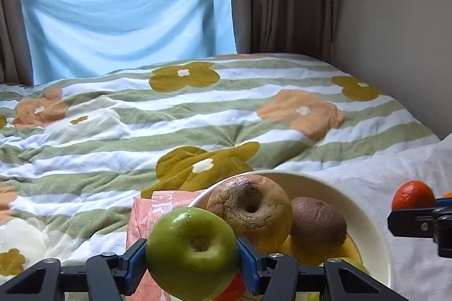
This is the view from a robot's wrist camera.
Is the green apple at pixel <193, 253> small enough across to fit a 12 centimeters opening? (Y/N)
Y
please estimate depth for the green apple at pixel <193, 253>
Around 12.5 centimeters
